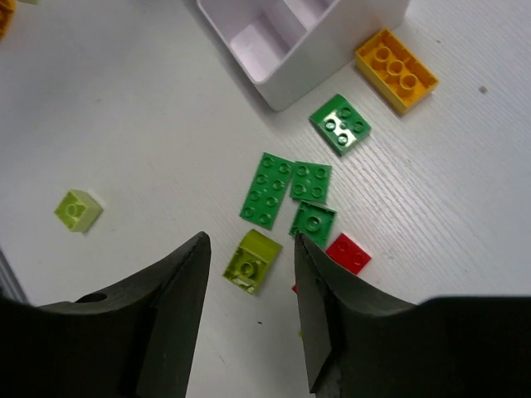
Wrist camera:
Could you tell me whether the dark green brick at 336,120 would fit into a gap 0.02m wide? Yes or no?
no
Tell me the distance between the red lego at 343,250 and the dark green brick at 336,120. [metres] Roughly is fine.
0.11
